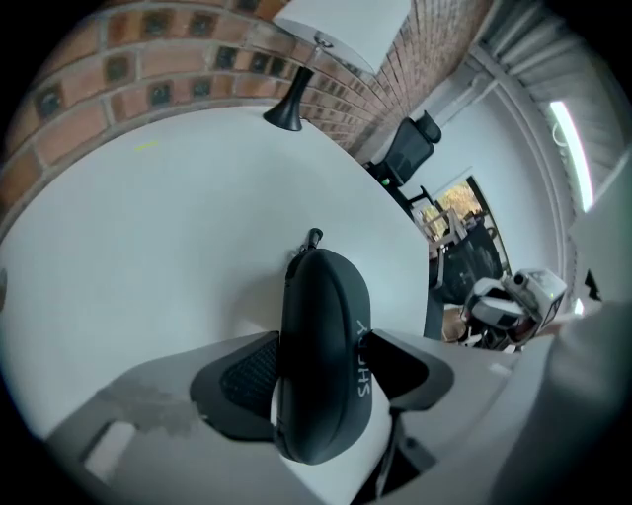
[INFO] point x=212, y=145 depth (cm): 16
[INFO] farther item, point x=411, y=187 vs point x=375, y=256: point x=411, y=187
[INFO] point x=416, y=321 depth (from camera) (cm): 22
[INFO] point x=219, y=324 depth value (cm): 10
